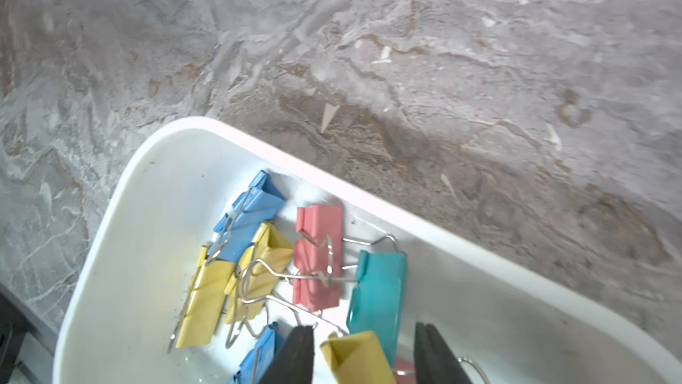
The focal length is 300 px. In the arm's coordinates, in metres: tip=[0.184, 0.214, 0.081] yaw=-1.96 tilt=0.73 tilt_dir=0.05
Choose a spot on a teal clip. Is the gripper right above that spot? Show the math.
Teal clip: at (379, 296)
Where the gripper would land: (368, 340)
Error right in the image ≈ -0.013 m, ignoring height (the point only appears right of the landing spot because of the viewpoint)
Error up in the image ≈ 0.003 m
Image right, in the arm's axes = (cos(yaw), sin(yaw)) = (cos(-1.96), sin(-1.96)) = (-0.379, -0.925)
Image up, in the arm's axes = (-sin(yaw), cos(yaw)) = (0.925, -0.379)
Move = error right × image right + error up × image up = -0.013 × (-0.379, -0.925) + 0.003 × (0.925, -0.379) = (0.008, 0.011) m
New position = tip + move = (0.184, 0.214) + (0.008, 0.011) = (0.192, 0.225) m
Distance to move = √(0.008² + 0.011²) = 0.014 m
Lined up (within 0.02 m)? 0.014 < 0.02, so yes
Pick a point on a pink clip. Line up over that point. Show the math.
Pink clip: at (318, 253)
Where the gripper would land: (368, 340)
Error right in the image ≈ -0.045 m
Error up in the image ≈ 0.021 m
Image right, in the arm's axes = (cos(yaw), sin(yaw)) = (cos(-1.96), sin(-1.96)) = (-0.379, -0.925)
Image up, in the arm's axes = (-sin(yaw), cos(yaw)) = (0.925, -0.379)
Move = error right × image right + error up × image up = -0.045 × (-0.379, -0.925) + 0.021 × (0.925, -0.379) = (0.036, 0.034) m
New position = tip + move = (0.184, 0.214) + (0.036, 0.034) = (0.220, 0.248) m
Distance to move = √(0.036² + 0.034²) = 0.050 m
Lined up already (within 0.02 m)? 0.050 ≥ 0.02, so no
